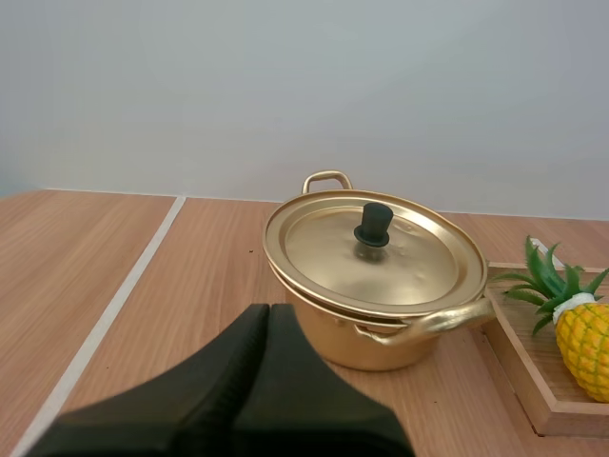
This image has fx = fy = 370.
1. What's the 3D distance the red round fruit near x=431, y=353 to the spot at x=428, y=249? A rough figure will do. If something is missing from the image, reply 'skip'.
skip
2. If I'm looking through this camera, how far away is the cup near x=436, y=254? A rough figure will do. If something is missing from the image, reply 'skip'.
skip
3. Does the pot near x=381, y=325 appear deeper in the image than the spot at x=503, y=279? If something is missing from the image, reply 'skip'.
no
